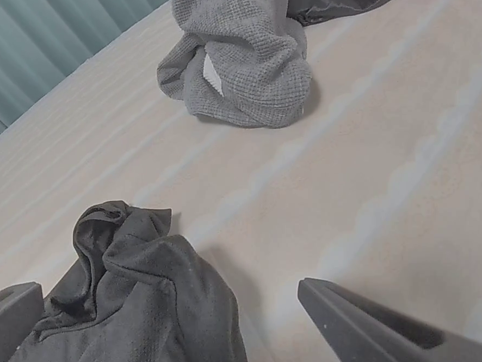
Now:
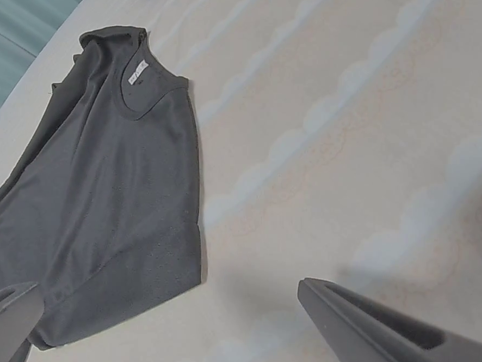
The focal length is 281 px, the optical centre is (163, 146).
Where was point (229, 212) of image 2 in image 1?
out of view
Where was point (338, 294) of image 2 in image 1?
on the gripper
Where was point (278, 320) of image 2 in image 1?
out of view
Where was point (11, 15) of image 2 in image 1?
out of view
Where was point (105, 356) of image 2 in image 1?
out of view
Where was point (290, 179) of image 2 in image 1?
out of view
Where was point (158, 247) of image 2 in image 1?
out of view
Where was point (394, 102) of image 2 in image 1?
out of view
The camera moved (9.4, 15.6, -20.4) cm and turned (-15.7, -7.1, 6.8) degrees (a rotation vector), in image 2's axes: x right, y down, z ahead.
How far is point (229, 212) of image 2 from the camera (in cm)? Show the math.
Match in image 1: out of view, so can't triangulate
Depth ≈ 16.0 cm
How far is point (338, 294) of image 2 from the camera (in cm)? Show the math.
Match in image 1: it moves with the camera, so can't triangulate
Depth ≈ 7.2 cm
